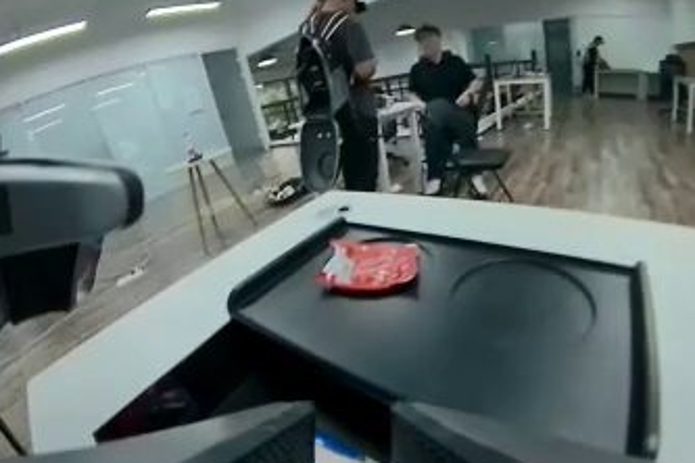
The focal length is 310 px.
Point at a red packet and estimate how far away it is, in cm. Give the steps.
Location: (360, 265)
Edge pixels: (324, 265), (416, 268)
Span in the image = sqrt((416 - 324)^2 + (268 - 265)^2) = 92 px
True span ≈ 6.4 cm
Depth = focal length * true span / span in the image = 310 * 6.4 / 92 = 21.6 cm
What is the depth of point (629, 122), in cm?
360.8
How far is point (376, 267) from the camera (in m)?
0.226
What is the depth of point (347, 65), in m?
1.580
